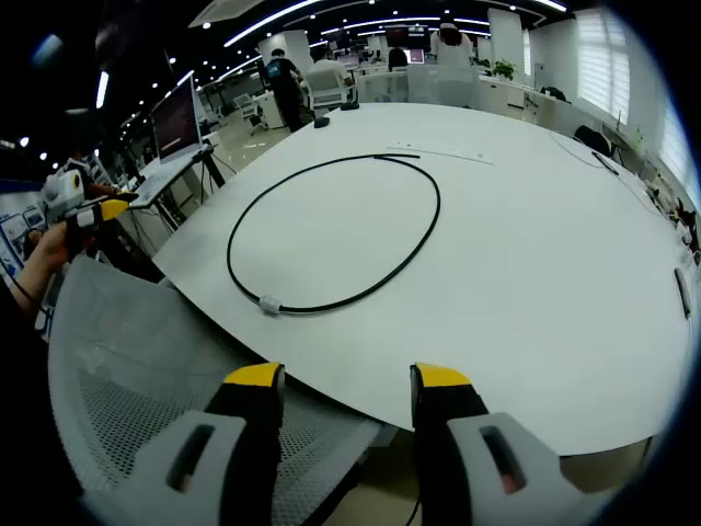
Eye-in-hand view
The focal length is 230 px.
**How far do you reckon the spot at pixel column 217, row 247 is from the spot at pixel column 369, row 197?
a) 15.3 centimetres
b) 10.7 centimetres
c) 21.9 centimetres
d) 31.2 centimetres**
d)

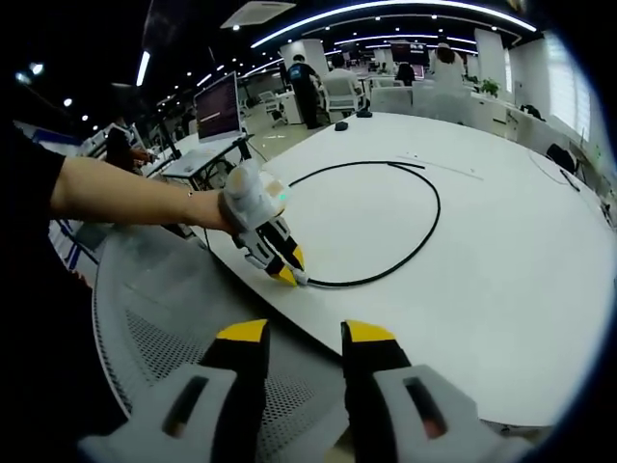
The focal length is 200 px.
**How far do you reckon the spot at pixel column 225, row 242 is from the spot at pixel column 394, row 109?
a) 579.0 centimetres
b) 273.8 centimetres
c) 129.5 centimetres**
c)

